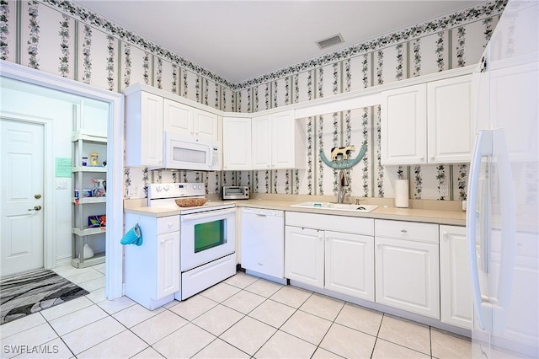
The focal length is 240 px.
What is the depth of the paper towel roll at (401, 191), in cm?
242.2
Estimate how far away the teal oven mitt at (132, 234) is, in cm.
223.4
